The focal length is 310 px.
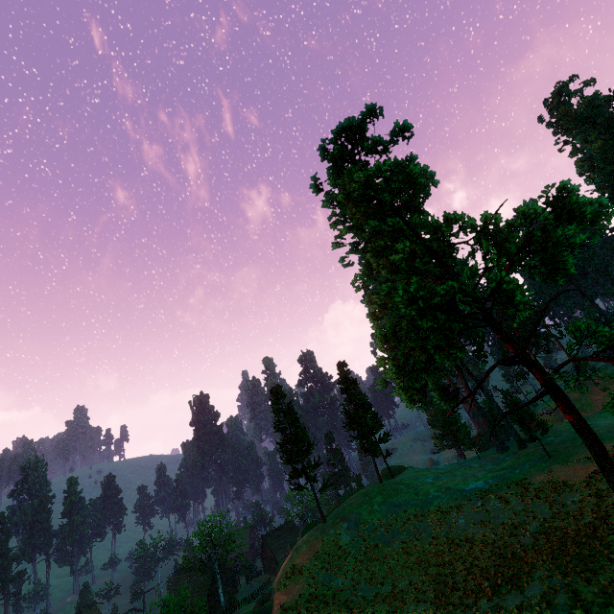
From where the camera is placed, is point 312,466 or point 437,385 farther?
point 312,466

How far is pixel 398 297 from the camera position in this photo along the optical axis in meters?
8.11

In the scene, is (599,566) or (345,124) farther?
(599,566)

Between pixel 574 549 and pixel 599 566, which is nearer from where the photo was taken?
pixel 599 566

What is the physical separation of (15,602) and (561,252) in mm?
132539

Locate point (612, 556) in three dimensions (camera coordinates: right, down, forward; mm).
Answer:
(15155, 12395, 15227)

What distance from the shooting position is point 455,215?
10531 millimetres

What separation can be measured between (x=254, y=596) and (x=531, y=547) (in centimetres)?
6221

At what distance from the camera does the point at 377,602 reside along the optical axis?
77.7 feet

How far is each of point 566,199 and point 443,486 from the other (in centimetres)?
3527

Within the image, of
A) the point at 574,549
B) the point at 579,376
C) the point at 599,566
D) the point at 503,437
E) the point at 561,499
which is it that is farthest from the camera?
the point at 503,437

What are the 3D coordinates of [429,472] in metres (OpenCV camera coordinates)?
(16.91, 22.88, 42.44)

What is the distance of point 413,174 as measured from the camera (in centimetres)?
1120

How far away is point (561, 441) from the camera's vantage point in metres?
32.8

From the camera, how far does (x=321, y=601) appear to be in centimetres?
2536

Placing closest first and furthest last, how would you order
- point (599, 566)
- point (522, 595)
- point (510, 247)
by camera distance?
point (510, 247)
point (599, 566)
point (522, 595)

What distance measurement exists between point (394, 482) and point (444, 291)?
38.7 m

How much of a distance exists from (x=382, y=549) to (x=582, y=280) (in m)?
77.5

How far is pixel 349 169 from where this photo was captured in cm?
1412

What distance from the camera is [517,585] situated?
17.0 metres

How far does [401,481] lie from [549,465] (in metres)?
16.3

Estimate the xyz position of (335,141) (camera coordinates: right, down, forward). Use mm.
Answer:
(1323, -7736, 14352)

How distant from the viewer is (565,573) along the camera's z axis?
15.7 meters
